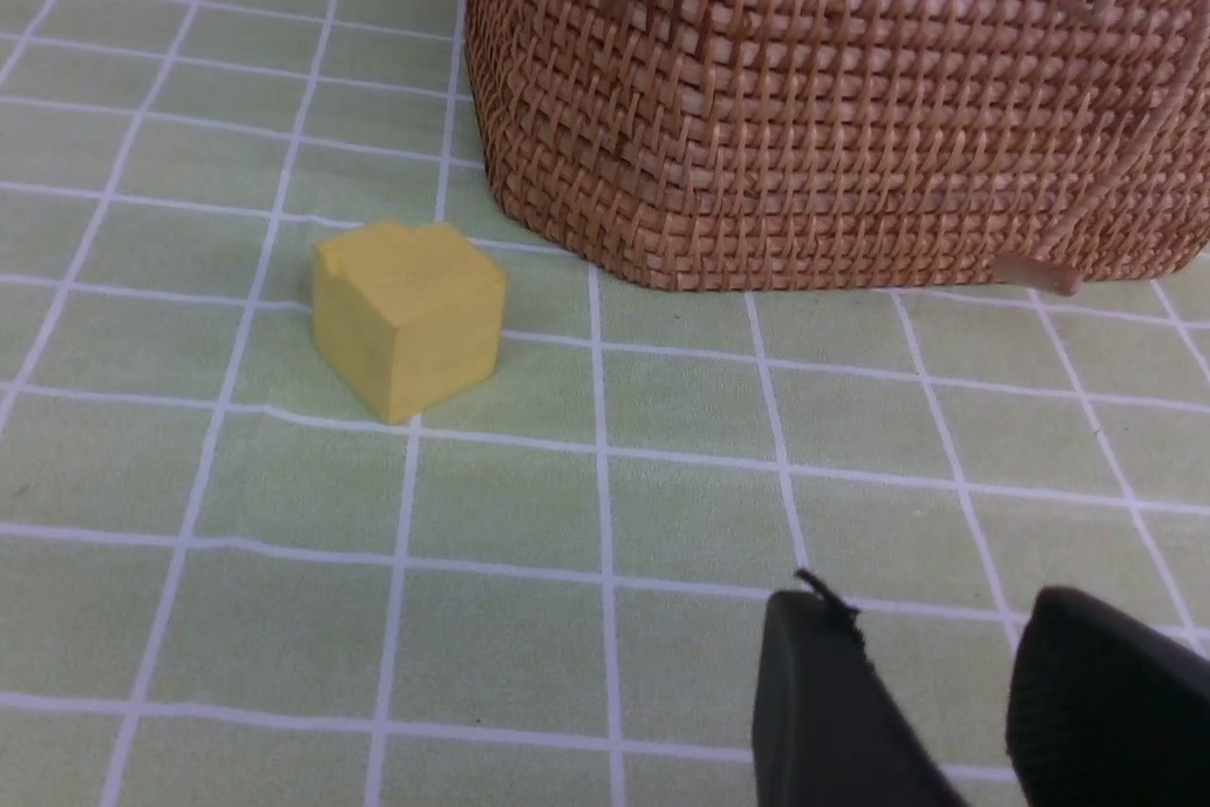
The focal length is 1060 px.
> Do you know how wide the yellow cube @ (407,314) is? Tell me briefly.
I'd estimate 0.049 meters.
